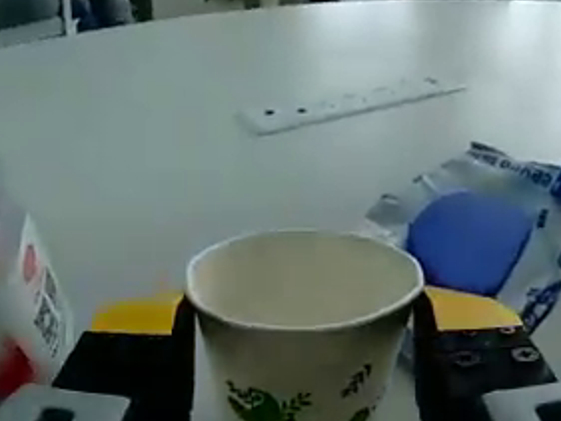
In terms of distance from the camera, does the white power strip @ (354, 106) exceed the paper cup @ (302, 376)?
yep
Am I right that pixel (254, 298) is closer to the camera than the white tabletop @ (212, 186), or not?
yep
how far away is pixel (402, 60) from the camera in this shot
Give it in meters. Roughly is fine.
0.57 meters or so.
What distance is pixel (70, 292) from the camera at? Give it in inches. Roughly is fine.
Somewhere near 9 inches.
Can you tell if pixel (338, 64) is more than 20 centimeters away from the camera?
yep
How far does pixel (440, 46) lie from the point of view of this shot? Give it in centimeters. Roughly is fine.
About 64 centimeters.
